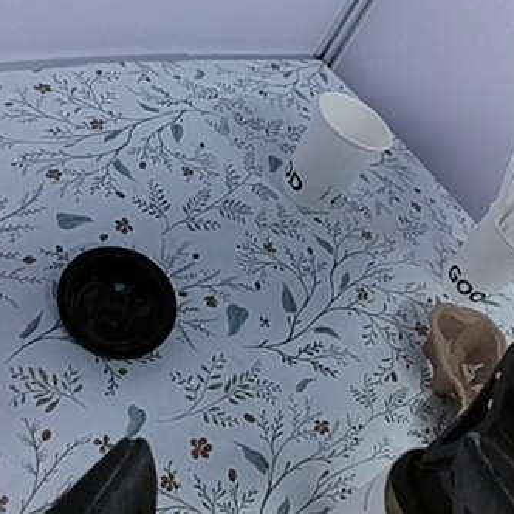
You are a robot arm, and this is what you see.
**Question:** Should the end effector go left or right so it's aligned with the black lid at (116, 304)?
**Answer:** For the black lid at (116, 304), it's left.

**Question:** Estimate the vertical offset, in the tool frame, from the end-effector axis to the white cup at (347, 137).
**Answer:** It's 7.4 cm down.

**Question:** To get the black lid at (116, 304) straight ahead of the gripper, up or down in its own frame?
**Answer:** The gripper should go down.

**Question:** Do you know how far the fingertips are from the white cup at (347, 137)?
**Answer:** Close to 42.2 cm.

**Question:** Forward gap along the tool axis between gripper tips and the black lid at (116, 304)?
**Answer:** Approximately 24.3 cm.

